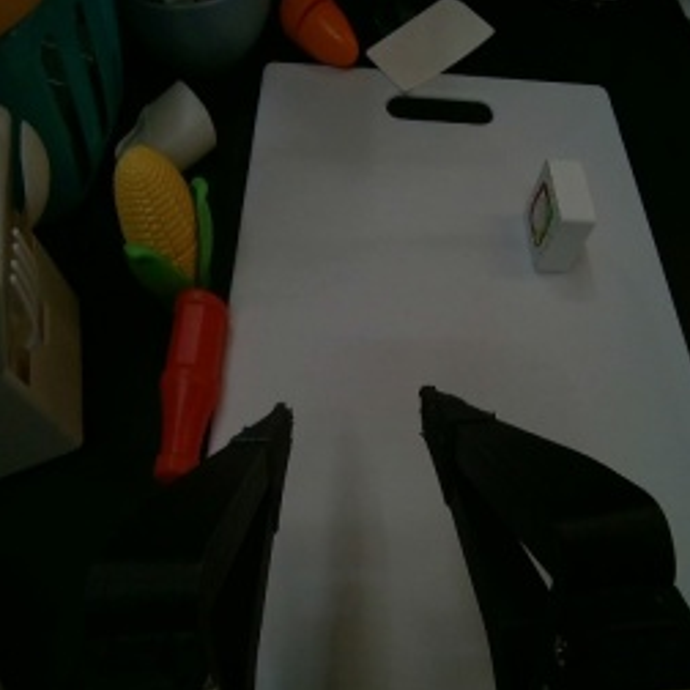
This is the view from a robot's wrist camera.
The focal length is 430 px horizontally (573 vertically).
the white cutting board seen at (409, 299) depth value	25.0 centimeters
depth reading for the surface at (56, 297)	21.3 centimeters
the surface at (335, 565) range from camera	19.7 centimeters
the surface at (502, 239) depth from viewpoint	26.6 centimeters
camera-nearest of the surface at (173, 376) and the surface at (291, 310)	The surface at (173, 376)
